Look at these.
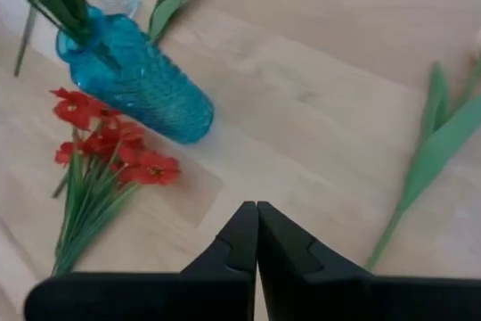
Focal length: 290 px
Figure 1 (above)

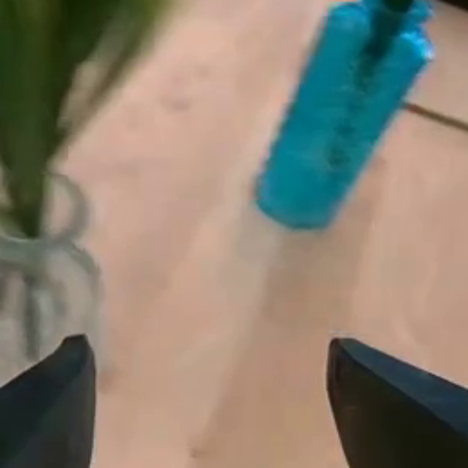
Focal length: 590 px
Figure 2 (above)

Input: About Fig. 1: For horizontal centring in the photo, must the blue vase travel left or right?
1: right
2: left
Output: 1: right
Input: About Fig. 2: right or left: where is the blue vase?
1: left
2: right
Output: 2: right
